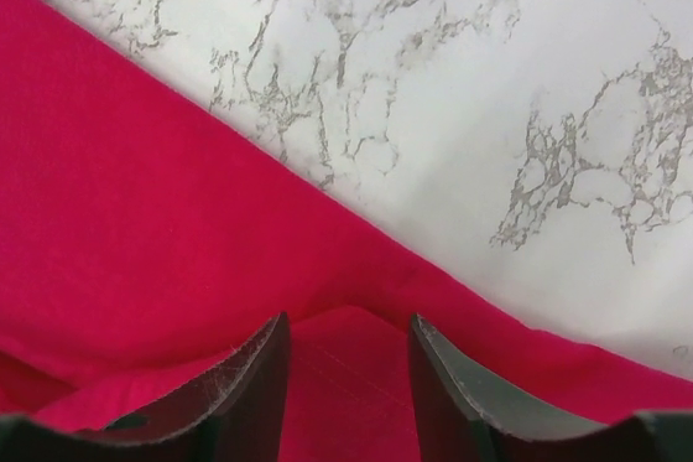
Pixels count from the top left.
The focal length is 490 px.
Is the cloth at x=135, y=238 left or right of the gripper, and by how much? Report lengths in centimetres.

Should be 7.0 cm left.

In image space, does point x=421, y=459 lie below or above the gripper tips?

Point x=421, y=459 appears below the gripper tips in the picture.

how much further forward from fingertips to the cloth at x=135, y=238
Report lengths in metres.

About 0.029 m, forward only.

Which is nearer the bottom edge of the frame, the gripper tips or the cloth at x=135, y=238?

The gripper tips are nearer the bottom of the frame than the cloth at x=135, y=238.

